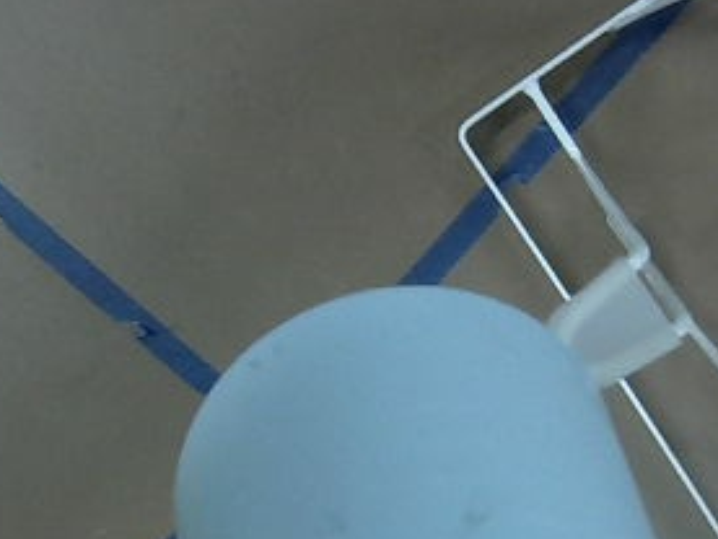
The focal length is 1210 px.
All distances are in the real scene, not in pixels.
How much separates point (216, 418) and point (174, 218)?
0.788 feet

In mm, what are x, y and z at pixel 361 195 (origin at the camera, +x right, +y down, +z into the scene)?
(1, -23, 391)

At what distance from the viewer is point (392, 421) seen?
14.6cm

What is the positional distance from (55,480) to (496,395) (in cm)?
29.2

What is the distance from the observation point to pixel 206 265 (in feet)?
1.303

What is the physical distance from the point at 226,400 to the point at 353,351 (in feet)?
0.066

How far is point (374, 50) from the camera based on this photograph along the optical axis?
0.385 meters

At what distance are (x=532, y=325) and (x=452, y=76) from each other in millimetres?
231

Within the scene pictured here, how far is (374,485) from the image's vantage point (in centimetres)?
14.1

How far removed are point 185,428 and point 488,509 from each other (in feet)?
0.907

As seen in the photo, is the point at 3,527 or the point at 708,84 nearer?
the point at 708,84

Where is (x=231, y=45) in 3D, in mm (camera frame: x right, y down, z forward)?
(-40, -70, 388)

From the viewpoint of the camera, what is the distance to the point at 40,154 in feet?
1.301

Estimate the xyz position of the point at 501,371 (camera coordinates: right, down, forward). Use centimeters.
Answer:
(1.8, 1.3, 15.3)

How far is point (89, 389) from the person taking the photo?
405 mm

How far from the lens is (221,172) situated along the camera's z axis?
0.393m

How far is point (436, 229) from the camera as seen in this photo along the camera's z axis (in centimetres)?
39.0

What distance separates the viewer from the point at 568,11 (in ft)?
1.246

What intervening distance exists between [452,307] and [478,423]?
19 mm
